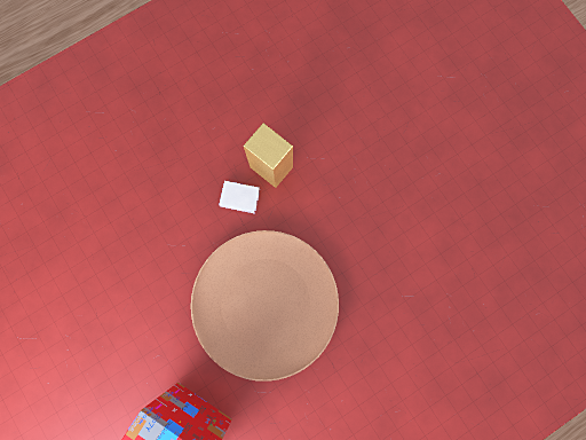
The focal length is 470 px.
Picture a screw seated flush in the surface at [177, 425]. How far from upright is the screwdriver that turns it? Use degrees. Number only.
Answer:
90
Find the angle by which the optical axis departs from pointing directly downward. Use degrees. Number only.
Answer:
9
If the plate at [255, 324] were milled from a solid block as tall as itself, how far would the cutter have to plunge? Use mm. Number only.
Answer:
23
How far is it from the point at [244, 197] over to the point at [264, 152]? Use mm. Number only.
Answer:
110
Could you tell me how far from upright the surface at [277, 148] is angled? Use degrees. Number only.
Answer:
90
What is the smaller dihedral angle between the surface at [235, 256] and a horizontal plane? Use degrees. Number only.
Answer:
22
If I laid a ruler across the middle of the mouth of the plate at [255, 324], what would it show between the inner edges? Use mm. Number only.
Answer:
215
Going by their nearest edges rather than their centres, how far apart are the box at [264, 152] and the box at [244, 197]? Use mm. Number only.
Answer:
18
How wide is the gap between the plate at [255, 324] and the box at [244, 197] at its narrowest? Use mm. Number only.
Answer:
33
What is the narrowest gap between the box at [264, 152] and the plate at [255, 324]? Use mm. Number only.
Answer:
73
